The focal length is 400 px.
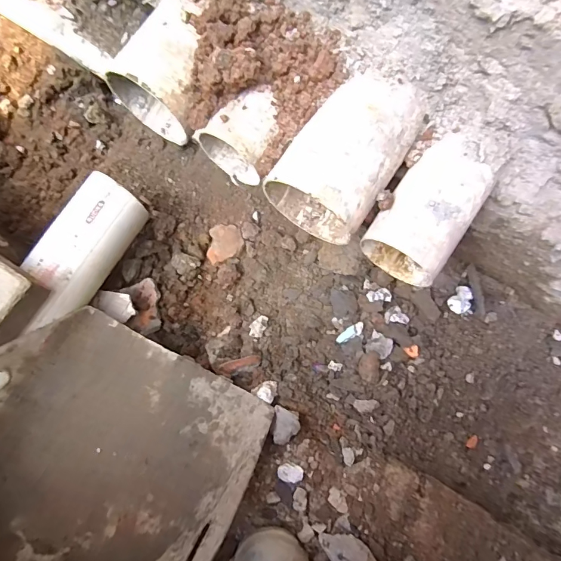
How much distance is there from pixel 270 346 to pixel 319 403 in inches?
4.95

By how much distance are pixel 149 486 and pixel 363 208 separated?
439 millimetres

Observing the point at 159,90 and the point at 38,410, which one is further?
the point at 38,410

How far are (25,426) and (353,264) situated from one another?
1.720 feet

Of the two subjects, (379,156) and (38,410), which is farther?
(38,410)

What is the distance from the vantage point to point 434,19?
0.384m

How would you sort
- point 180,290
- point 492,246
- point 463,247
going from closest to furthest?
point 492,246 → point 463,247 → point 180,290

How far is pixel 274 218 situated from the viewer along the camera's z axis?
75.6cm

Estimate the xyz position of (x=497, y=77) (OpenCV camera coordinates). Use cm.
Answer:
(21.1, -19.7, 38.8)

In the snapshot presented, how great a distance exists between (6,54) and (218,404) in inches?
37.60

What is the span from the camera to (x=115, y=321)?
652 millimetres

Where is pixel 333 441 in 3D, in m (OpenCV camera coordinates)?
(0.073, 0.222, 0.551)

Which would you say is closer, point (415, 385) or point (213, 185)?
point (415, 385)

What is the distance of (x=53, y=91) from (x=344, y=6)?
2.546ft

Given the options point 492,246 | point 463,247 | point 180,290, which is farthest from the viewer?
point 180,290

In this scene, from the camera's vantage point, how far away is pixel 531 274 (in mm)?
545

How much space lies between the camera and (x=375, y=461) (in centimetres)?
53.1

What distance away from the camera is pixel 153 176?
0.825 meters

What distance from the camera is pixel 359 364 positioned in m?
0.586

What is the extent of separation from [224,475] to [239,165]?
0.400 m

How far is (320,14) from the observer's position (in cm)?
43.8

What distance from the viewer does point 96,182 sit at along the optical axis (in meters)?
0.649

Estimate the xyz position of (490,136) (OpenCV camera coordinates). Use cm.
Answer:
(21.9, -15.0, 41.7)
